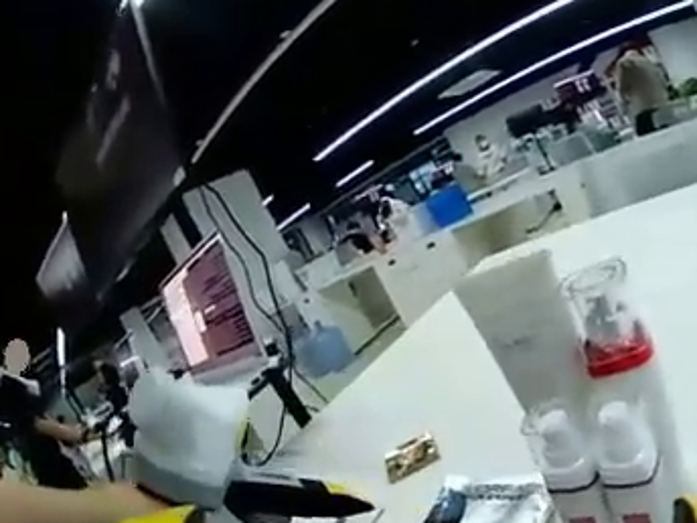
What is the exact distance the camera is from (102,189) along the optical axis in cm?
71.9

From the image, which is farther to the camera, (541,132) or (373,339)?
(541,132)

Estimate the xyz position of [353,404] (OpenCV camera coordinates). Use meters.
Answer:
(0.004, 0.241, 0.696)

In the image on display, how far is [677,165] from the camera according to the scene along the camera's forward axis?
0.893 meters

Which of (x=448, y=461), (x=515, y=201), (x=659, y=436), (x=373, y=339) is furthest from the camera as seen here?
(x=373, y=339)

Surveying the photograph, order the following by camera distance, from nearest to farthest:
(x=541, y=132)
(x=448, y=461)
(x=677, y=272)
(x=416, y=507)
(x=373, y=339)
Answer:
(x=416, y=507), (x=448, y=461), (x=677, y=272), (x=373, y=339), (x=541, y=132)

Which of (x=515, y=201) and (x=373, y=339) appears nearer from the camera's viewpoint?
(x=515, y=201)

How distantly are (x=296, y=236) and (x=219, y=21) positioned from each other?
3106mm

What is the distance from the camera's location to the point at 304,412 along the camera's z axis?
2.784 ft

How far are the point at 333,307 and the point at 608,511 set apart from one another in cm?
379.6

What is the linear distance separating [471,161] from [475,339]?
4.778m

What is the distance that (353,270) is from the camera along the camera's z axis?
11.715 ft

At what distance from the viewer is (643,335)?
17.1 centimetres

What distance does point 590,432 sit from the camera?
160 mm

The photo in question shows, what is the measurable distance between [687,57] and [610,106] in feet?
4.422

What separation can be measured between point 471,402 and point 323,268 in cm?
361.6

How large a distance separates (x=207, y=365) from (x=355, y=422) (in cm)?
37.2

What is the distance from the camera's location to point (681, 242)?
53.4cm

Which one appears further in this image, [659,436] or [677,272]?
[677,272]

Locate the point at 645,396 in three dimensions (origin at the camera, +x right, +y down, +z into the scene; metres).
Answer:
(0.145, 0.064, 0.164)

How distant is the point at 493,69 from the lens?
4.802m

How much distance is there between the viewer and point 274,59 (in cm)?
316.3

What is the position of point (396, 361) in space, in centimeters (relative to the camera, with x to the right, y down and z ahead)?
(8.7, 18.8, 78.0)
